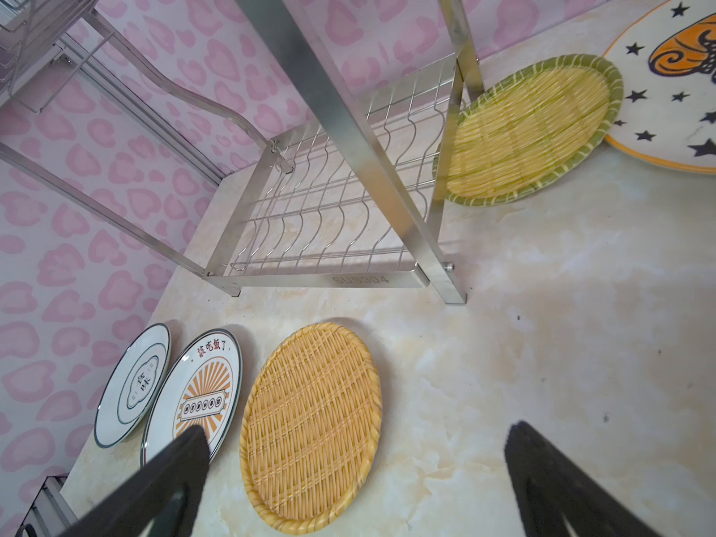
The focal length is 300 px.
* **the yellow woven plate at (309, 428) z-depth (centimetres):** 30.6
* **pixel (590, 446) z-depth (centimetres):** 19.7
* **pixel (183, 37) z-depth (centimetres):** 57.6
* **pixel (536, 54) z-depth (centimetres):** 39.5
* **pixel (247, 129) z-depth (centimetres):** 55.2
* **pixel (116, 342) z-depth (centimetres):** 69.0
